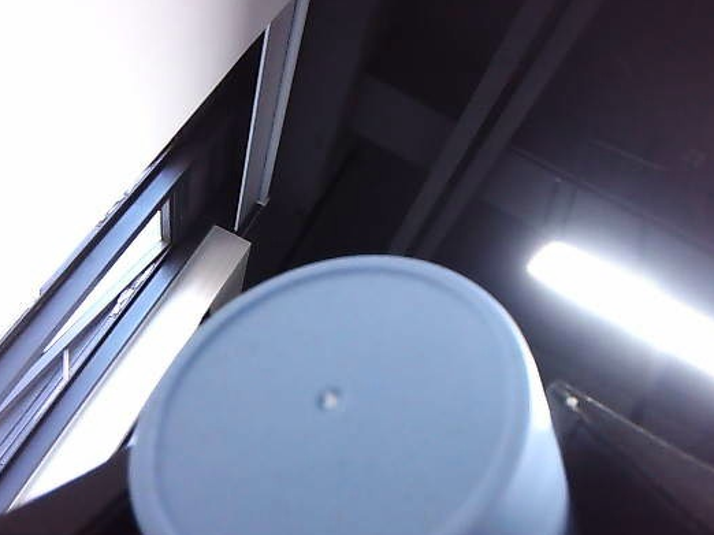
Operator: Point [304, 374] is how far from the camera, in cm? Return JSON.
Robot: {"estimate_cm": 8.9}
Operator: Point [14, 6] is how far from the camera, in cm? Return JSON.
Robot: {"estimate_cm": 105.9}
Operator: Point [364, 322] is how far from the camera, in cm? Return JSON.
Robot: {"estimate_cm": 9.3}
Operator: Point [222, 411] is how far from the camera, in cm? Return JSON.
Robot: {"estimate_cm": 8.7}
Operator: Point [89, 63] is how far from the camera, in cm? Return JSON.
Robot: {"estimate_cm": 130.0}
